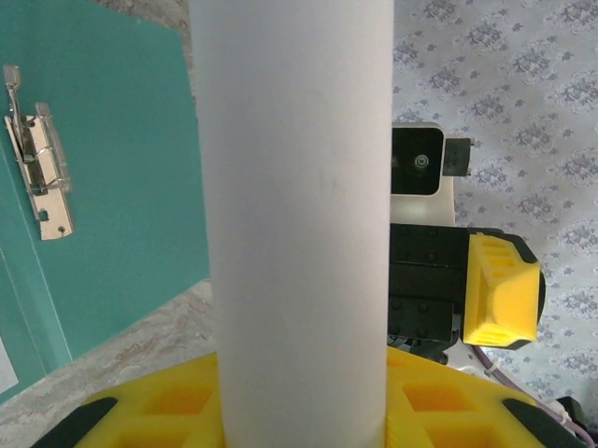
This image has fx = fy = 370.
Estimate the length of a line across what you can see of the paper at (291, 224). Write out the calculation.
True span ≈ 2.7 cm
Opposite edges: (207, 224), (388, 224)
Apparent span = 388 - 207 = 181 px
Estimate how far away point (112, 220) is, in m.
0.35
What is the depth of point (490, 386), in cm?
6.6
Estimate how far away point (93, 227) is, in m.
0.34
